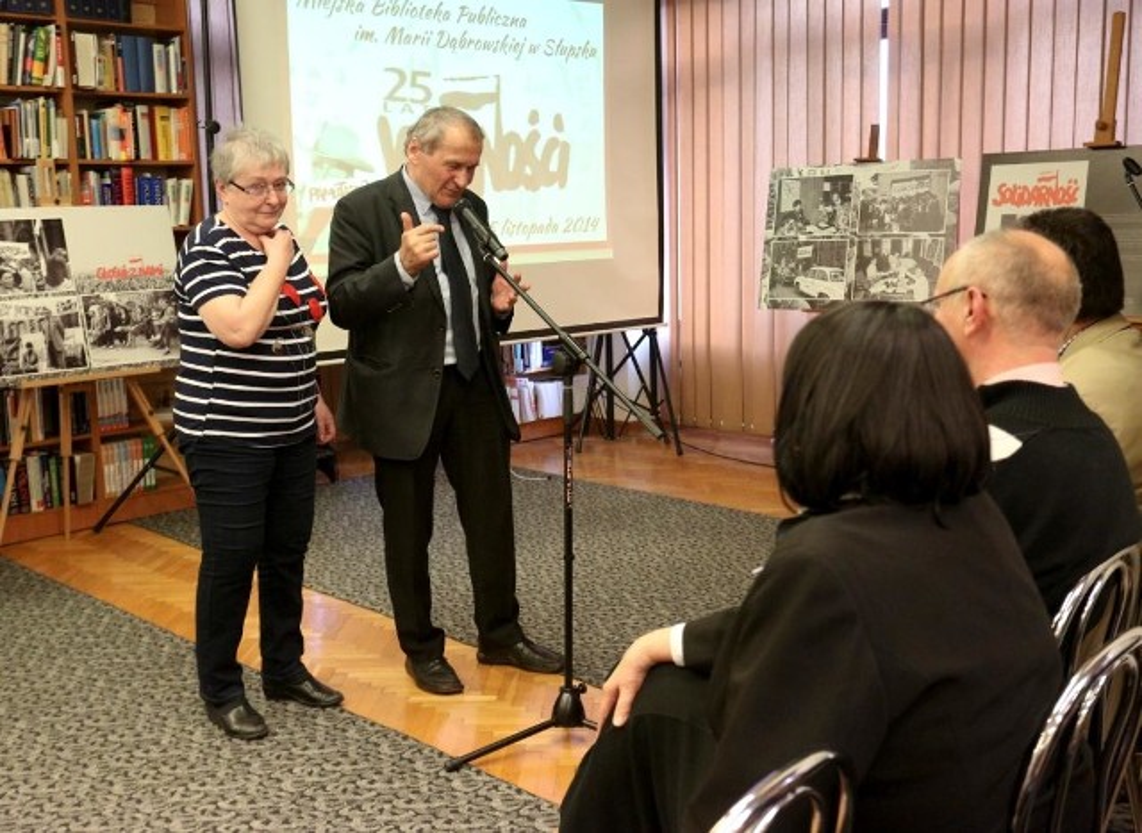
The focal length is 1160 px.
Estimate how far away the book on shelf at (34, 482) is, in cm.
496.9
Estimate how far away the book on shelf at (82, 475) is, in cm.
510.2
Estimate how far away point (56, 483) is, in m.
5.031
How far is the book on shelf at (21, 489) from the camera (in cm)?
494.1
